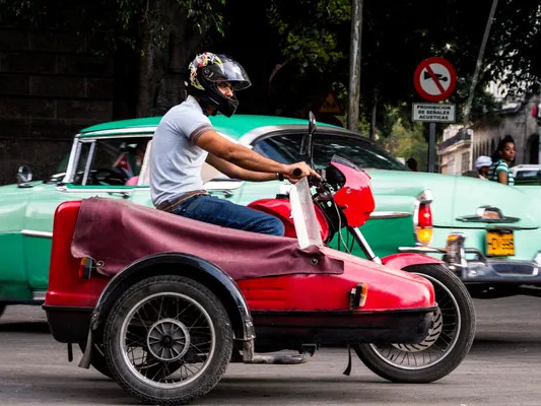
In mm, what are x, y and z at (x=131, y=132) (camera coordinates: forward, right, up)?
(10333, -1021, 518)

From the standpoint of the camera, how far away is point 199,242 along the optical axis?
6.94 meters

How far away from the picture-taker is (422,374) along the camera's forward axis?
7.73 metres

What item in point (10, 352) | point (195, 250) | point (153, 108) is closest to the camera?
point (195, 250)

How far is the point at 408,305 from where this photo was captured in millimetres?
7022

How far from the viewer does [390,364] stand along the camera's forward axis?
25.4 ft

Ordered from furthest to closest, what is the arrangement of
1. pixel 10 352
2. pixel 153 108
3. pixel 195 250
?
pixel 153 108
pixel 10 352
pixel 195 250

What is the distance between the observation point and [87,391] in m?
7.41

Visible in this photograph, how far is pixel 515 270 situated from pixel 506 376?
1564 millimetres

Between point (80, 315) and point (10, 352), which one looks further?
point (10, 352)

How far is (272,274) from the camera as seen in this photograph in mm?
6930

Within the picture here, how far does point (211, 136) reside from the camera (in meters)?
7.10

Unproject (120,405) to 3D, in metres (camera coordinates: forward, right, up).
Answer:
(6.85, -0.73, -0.99)

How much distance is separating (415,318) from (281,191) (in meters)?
2.66

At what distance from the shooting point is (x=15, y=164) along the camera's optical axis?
941 inches

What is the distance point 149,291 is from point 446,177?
12.3 feet

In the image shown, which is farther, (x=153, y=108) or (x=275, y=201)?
(x=153, y=108)

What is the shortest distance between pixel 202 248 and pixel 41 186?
4.10 m

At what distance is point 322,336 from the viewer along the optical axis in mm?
6981

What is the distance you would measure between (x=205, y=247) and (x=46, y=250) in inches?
156

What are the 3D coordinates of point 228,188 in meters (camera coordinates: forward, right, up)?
(9.86, -0.29, 0.10)

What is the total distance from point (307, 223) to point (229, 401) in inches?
38.2

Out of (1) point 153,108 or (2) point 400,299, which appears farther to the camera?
(1) point 153,108
